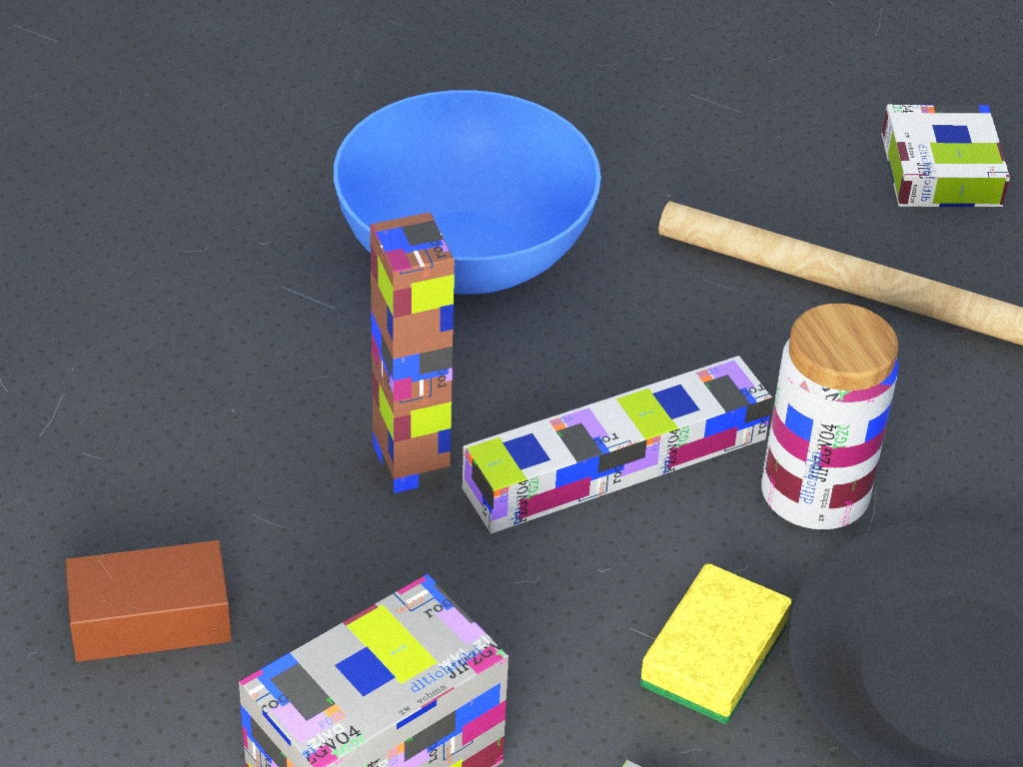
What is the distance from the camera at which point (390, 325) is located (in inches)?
52.33

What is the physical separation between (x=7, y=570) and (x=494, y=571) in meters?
0.298

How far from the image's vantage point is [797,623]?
1.330 meters

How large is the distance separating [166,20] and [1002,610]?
0.825m

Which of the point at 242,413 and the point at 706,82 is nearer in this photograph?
the point at 242,413

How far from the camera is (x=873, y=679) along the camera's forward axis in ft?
4.354

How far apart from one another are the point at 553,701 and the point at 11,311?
489mm

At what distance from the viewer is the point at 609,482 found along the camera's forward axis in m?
1.424

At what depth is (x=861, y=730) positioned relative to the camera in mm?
1288

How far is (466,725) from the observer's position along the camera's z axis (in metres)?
1.226

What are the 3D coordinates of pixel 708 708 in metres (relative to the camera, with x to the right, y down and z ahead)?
(0.115, 0.189, 1.302)

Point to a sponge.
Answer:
(715, 643)

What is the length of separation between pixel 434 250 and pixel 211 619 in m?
0.254

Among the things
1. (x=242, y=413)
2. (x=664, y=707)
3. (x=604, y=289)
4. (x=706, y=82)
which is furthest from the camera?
(x=706, y=82)

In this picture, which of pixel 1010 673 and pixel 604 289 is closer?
pixel 1010 673

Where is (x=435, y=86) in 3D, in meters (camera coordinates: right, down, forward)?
(-0.059, -0.229, 1.729)

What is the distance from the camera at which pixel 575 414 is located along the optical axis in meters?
1.424

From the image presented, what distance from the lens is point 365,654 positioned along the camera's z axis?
1.207 metres
